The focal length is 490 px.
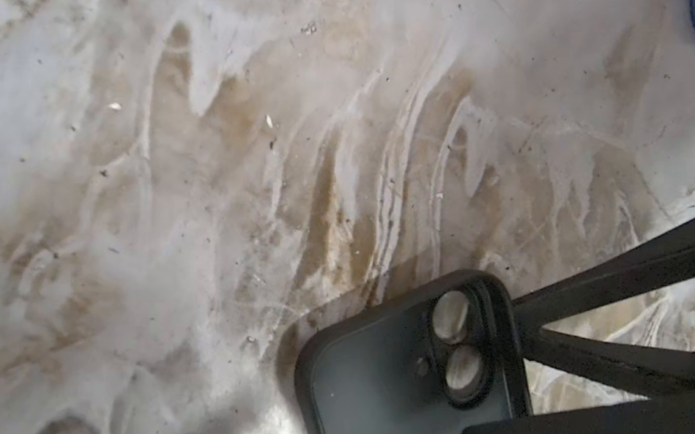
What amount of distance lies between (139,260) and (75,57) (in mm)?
46

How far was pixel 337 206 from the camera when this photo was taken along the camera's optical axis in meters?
0.147

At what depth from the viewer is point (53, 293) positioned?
4.13 inches

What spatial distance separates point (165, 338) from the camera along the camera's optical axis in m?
0.118

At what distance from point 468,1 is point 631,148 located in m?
0.096

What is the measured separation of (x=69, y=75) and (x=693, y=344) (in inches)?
10.64

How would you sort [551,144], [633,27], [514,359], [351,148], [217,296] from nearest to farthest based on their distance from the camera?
1. [217,296]
2. [351,148]
3. [514,359]
4. [551,144]
5. [633,27]

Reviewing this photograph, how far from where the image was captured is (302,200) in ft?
0.462

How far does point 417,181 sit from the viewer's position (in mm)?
163

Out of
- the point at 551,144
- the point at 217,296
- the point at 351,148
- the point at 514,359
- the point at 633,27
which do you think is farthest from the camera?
the point at 633,27

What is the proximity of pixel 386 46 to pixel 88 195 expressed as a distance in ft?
0.317

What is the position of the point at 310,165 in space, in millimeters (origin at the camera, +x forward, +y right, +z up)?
(143, -12, 13)

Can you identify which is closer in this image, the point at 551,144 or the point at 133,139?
the point at 133,139

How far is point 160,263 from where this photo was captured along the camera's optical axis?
119mm

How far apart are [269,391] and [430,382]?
0.056m

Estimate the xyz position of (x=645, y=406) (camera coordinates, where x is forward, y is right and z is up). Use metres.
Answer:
(0.111, 0.061, -0.038)

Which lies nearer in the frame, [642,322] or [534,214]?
[534,214]

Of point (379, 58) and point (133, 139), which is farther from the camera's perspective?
point (379, 58)

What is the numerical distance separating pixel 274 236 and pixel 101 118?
52 mm

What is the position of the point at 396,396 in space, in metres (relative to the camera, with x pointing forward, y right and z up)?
(0.154, 0.014, -0.053)

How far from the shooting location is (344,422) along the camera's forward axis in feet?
0.473

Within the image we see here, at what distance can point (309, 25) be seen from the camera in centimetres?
14.5

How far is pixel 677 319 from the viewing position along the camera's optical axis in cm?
23.7
